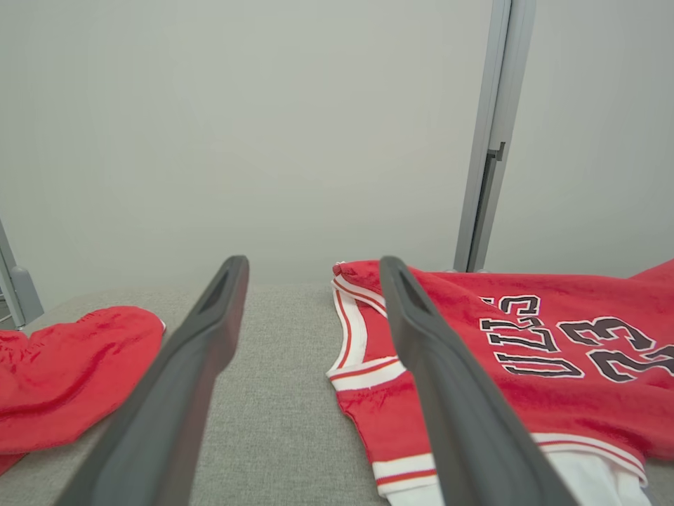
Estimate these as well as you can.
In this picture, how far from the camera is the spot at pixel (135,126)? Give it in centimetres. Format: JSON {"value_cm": 61.7}
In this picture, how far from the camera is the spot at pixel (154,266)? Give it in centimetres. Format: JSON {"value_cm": 73.8}
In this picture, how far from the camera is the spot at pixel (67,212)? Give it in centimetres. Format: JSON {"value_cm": 68.8}
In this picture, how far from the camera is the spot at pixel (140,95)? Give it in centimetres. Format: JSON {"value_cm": 59.4}
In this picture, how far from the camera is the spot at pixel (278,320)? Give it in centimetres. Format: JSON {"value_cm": 36.2}
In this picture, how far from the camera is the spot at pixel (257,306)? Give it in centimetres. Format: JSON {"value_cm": 39.4}
